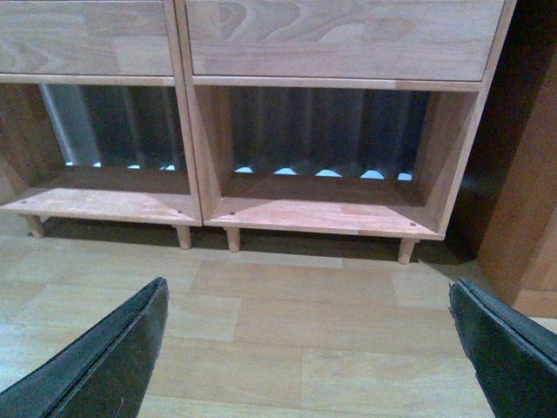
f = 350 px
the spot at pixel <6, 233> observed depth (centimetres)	102.1
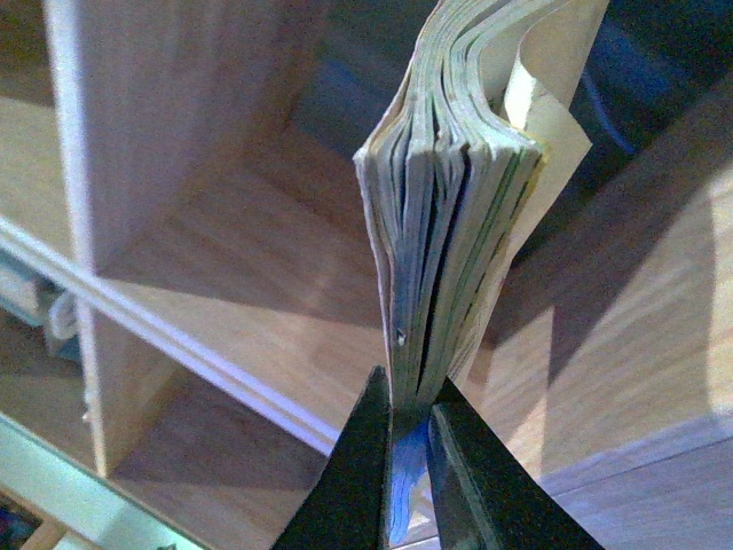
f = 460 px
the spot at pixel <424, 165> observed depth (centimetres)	6.9
